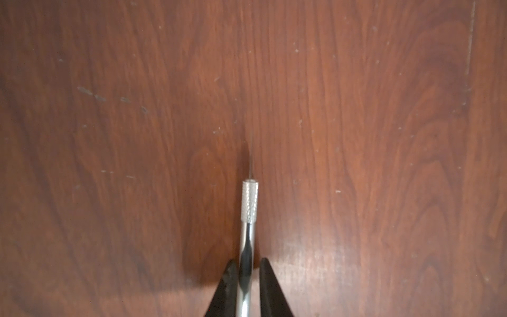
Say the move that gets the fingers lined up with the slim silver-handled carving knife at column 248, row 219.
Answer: Left: 0.0 in, up: 0.9 in
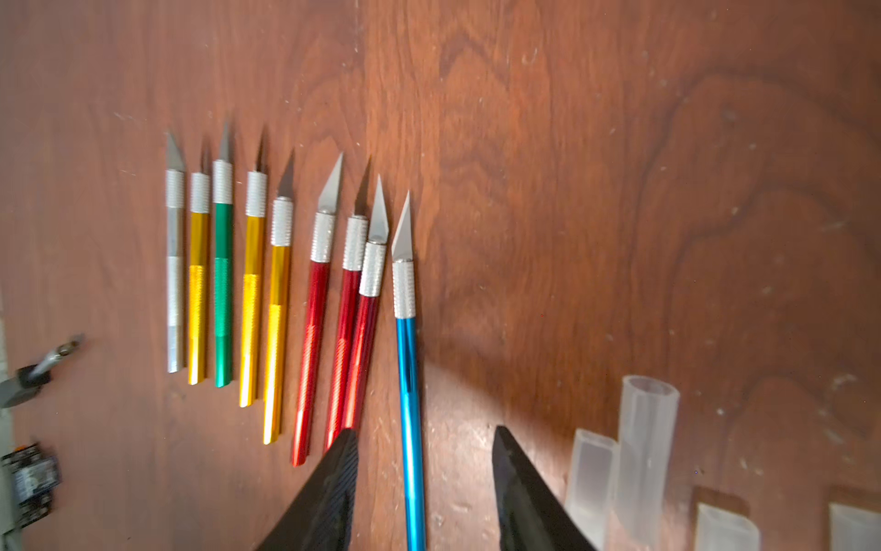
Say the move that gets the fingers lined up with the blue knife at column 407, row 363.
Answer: Left: 0.3 in, up: 0.1 in
